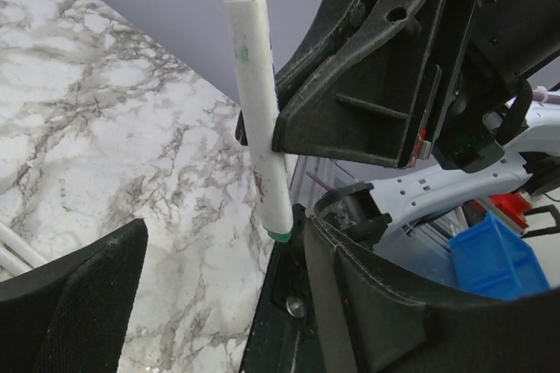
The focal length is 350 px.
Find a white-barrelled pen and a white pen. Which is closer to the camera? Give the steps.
White-barrelled pen: at (2, 257), depth ≈ 30.3 cm
White pen: at (244, 3), depth ≈ 9.8 cm
Compare the depths: 9.8 < 30.3
Closer: white pen
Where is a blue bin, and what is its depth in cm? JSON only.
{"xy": [500, 273], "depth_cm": 66.9}
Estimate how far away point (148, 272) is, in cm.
38.3
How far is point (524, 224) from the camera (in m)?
1.174
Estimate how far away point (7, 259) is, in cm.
30.4
